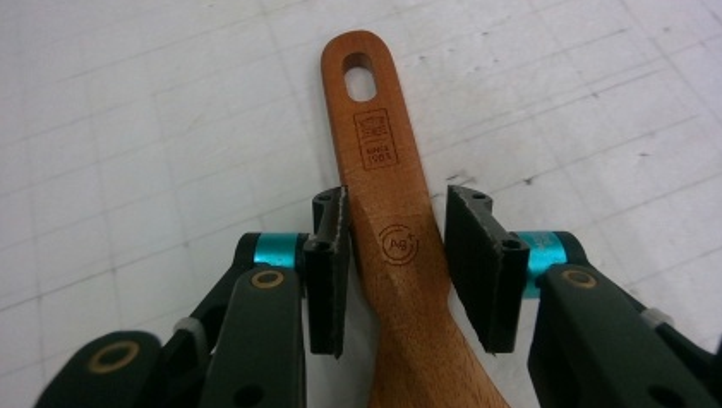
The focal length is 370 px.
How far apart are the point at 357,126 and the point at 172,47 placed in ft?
0.290

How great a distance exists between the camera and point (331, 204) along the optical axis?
0.087 meters

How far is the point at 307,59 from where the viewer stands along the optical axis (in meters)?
0.136

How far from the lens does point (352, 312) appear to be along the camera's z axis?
106 mm

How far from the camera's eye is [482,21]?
0.137m

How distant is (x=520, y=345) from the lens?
9.6cm

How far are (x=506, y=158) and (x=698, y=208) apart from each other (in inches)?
2.26

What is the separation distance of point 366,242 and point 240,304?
3.9cm

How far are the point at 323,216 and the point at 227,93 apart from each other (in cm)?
7.8

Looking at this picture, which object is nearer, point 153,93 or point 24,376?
point 24,376

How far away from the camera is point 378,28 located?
13.9 centimetres

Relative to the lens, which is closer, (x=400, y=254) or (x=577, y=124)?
(x=400, y=254)

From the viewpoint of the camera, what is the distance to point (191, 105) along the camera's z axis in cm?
13.2

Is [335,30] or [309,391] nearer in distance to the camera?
[309,391]

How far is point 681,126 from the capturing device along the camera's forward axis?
12.0cm

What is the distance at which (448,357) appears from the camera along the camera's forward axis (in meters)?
0.085

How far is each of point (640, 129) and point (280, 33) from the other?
0.130 m

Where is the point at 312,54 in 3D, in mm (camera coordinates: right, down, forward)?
(-18, -55, 137)

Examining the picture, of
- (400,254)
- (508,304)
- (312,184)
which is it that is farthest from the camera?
(312,184)

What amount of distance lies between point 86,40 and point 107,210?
0.245 feet

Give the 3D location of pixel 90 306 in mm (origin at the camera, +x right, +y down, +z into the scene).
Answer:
(-82, 31, 112)

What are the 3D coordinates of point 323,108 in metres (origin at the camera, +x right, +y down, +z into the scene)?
(-0.013, -0.033, 0.129)

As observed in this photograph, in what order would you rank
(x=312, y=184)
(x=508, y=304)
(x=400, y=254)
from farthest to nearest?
(x=312, y=184)
(x=400, y=254)
(x=508, y=304)
